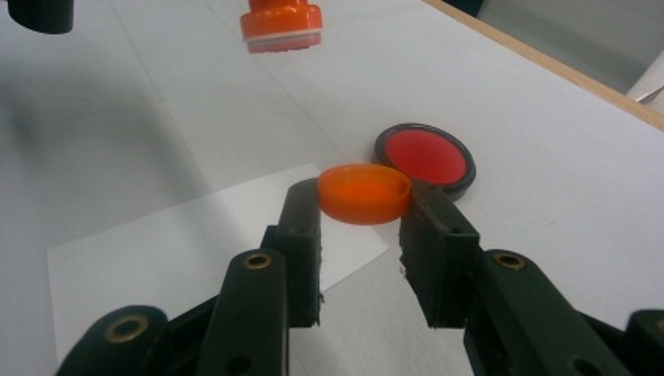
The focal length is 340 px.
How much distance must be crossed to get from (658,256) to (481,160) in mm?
118

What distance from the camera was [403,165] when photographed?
218 mm

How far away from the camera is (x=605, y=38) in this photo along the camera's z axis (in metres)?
1.254

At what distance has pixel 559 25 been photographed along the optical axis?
1348 millimetres

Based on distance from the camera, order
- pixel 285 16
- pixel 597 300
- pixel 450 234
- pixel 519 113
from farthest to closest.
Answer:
1. pixel 519 113
2. pixel 597 300
3. pixel 285 16
4. pixel 450 234

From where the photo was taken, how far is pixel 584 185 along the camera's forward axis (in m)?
0.246

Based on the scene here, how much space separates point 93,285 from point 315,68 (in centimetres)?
24.0

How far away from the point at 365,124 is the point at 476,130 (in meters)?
0.093

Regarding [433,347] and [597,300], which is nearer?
[433,347]

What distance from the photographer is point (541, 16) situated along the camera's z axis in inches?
54.82

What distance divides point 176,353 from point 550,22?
175.0 cm

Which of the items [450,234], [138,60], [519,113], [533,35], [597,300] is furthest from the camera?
[533,35]

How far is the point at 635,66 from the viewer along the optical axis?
122.7 centimetres

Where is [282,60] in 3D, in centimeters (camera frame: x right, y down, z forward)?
(-4.4, -11.9, 31.4)

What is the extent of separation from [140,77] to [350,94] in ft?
0.553

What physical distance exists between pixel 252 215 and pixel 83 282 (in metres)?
0.083

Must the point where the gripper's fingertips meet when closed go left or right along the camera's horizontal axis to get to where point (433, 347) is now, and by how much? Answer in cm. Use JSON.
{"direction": "right", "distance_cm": 3.7}

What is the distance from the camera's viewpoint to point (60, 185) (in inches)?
7.41

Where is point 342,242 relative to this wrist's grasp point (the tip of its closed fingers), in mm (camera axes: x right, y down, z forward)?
(-3, 21, 74)

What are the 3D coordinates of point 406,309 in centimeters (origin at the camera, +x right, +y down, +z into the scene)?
(3.7, 5.9, 16.4)

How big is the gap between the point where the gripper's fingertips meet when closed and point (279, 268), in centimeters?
4.9

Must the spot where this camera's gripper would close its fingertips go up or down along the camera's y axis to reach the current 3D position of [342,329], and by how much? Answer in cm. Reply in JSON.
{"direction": "down", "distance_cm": 5.6}

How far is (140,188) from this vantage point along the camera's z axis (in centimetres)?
19.3

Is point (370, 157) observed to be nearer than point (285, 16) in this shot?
No

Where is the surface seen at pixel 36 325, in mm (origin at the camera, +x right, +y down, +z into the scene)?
(-122, 57, 140)

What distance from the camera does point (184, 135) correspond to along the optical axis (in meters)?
0.228

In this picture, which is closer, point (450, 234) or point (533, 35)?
point (450, 234)
